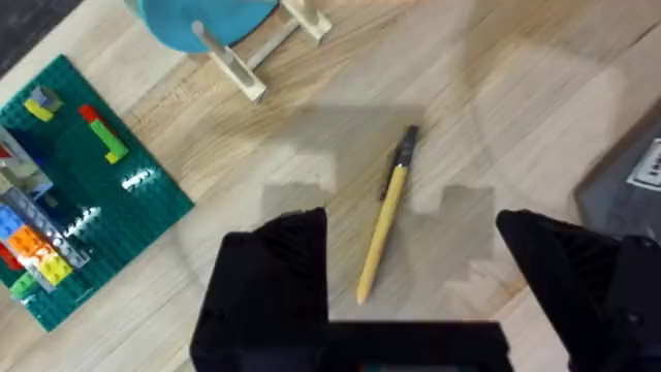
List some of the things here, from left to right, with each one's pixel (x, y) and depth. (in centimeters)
- colorful lego brick: [25, 242], 23.6 cm
- colorful lego brick: [26, 284], 27.4 cm
- colorful lego brick: [42, 114], 28.4 cm
- colorful lego brick: [55, 269], 23.8 cm
- colorful lego brick: [88, 113], 28.8 cm
- green lego baseplate: [112, 214], 30.1 cm
- colorful lego brick: [117, 149], 28.7 cm
- white plastic stand: [305, 13], 27.5 cm
- yellow pen: [391, 194], 29.1 cm

